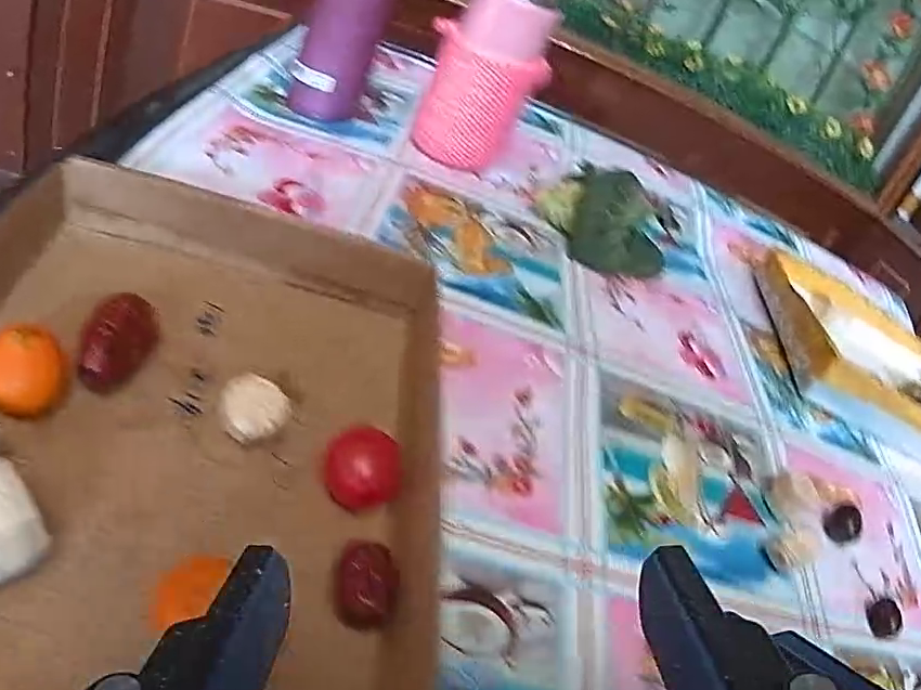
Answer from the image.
the tomato at <363, 460>_width (centimetres): 3
line length the wrinkled dark red fruit at <363, 568> to the tomato at <363, 460> (centimetres): 4
depth of the red date at <122, 328> (centimetres): 24
